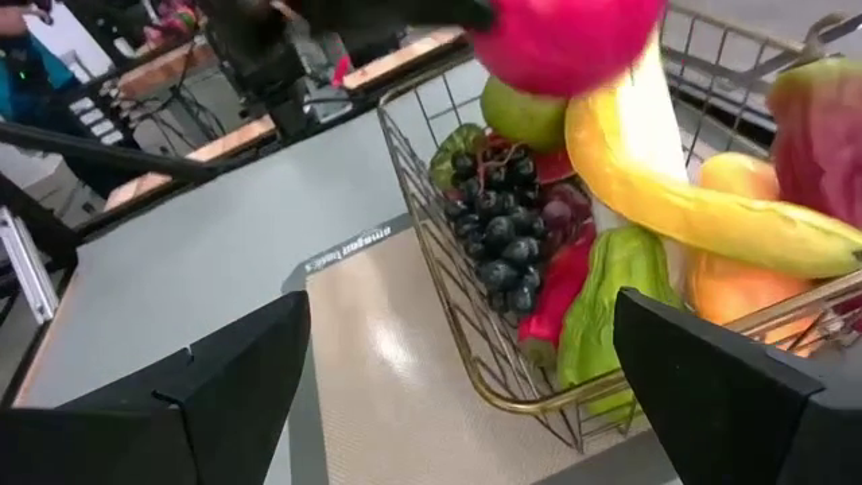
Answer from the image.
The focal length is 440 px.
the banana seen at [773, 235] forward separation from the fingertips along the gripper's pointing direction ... 77 mm
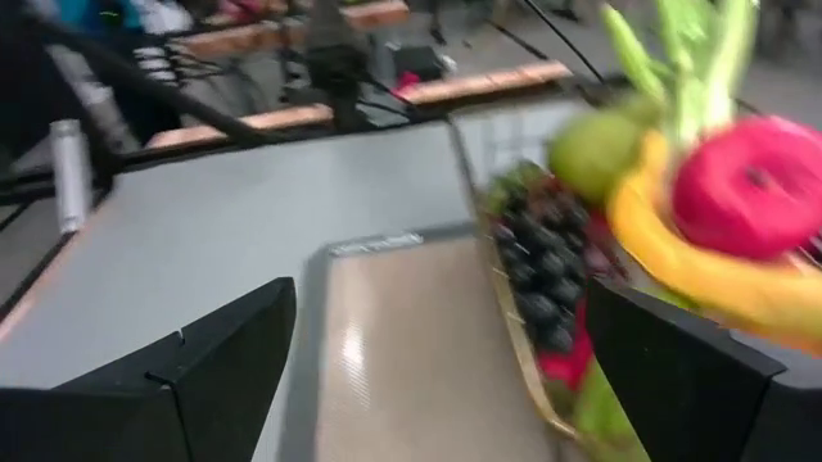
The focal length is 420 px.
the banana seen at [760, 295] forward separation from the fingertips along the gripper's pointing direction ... 77 mm
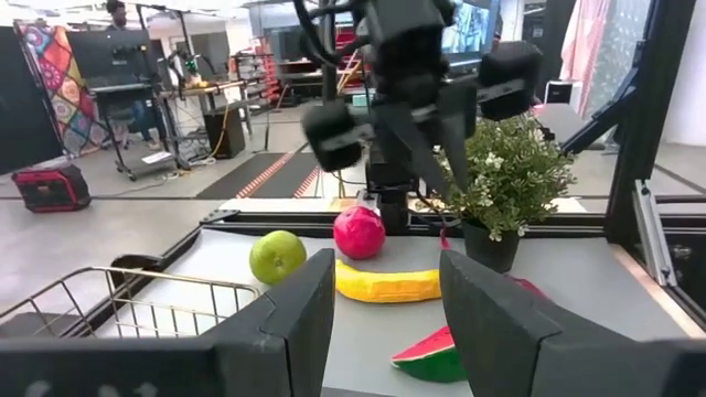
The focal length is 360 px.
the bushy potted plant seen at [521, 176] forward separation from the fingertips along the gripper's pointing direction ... 317 mm
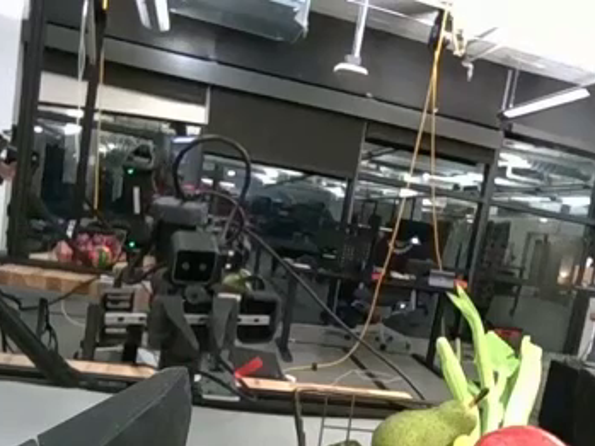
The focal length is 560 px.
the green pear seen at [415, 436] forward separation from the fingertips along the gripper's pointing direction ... 292 mm
